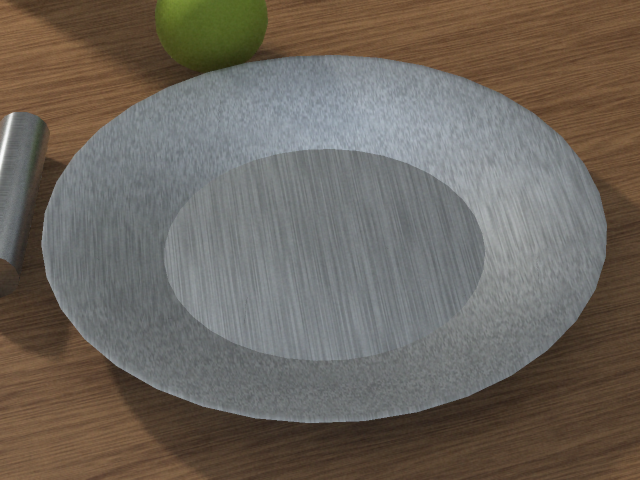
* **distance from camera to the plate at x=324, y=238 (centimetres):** 92.7
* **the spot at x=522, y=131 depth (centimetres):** 96.4
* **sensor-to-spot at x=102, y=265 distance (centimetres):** 90.0
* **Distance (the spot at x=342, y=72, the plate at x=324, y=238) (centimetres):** 11.6
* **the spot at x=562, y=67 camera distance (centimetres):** 103.8
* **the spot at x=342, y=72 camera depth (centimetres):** 100.4
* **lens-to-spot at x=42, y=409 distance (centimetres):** 84.9
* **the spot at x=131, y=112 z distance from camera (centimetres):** 97.5
